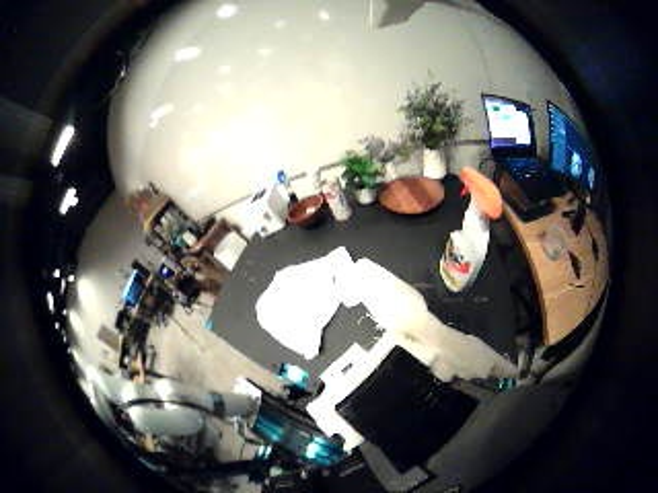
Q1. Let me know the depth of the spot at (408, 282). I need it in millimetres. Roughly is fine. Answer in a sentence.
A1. It's about 385mm away.

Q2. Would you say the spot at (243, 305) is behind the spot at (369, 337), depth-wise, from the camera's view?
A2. Yes

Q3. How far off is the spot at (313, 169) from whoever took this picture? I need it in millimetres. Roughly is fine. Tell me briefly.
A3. About 656mm from the camera.

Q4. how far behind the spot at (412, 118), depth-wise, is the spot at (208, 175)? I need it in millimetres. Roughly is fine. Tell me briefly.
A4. By about 615mm.

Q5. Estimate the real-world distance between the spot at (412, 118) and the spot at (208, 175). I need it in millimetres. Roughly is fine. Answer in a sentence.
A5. It comes to 1459mm.

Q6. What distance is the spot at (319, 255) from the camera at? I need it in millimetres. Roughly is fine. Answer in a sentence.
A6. That's 582mm.

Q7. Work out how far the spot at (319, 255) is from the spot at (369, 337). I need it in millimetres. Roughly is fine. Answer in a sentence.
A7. They're about 333mm apart.

